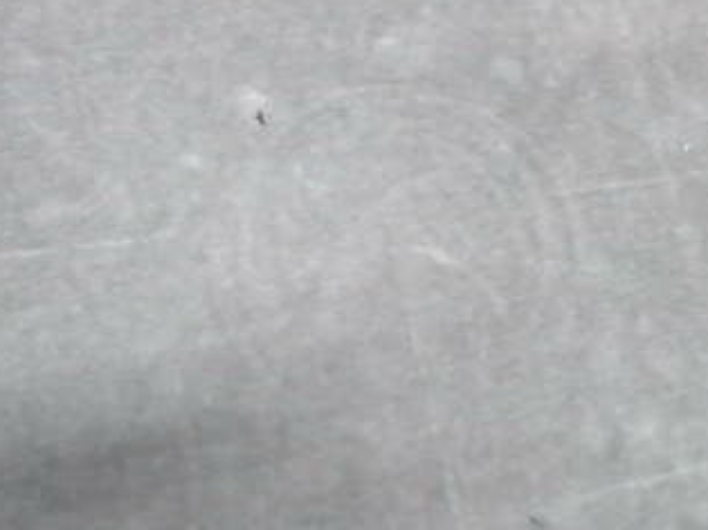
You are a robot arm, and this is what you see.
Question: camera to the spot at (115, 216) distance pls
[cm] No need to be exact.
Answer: 25 centimeters

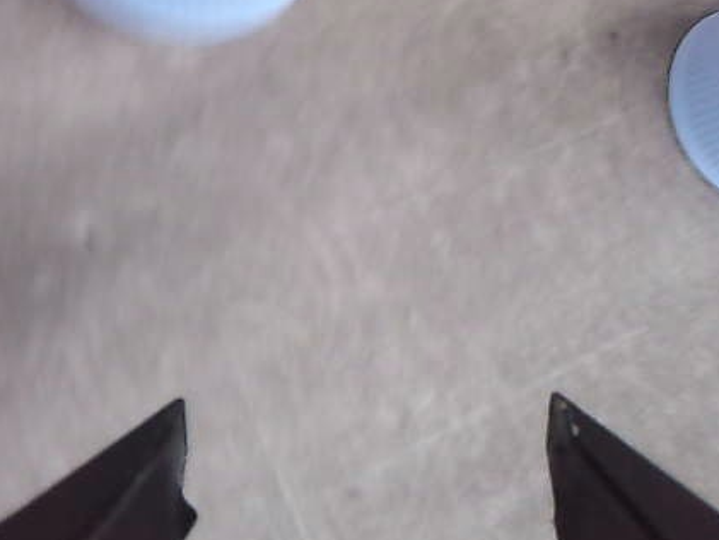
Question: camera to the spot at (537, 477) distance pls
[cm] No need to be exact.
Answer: 29 centimeters

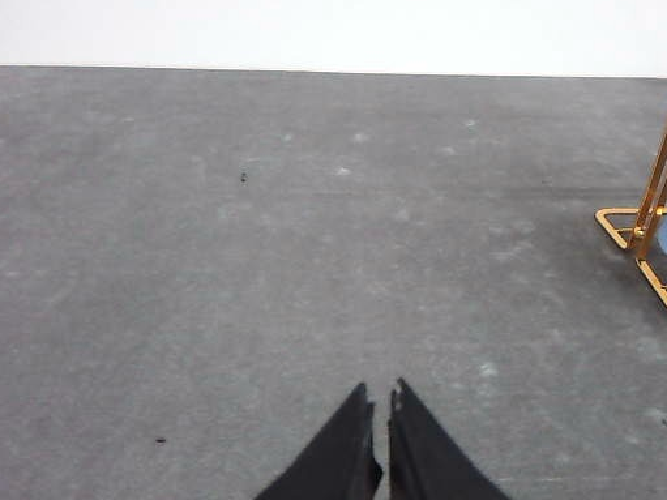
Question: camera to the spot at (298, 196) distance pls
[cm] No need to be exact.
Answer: 44 centimeters

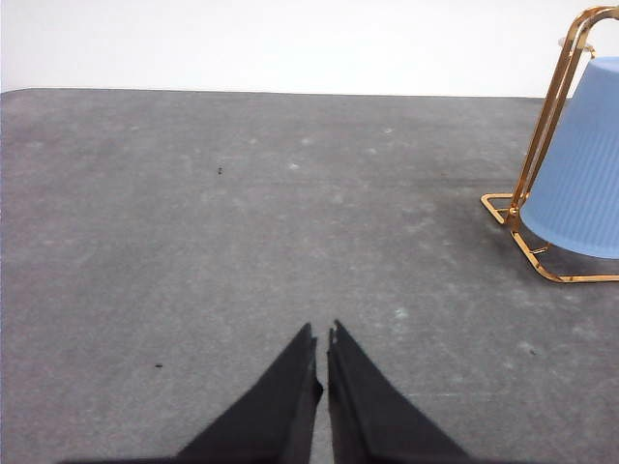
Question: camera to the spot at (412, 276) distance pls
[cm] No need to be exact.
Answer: 33 centimeters

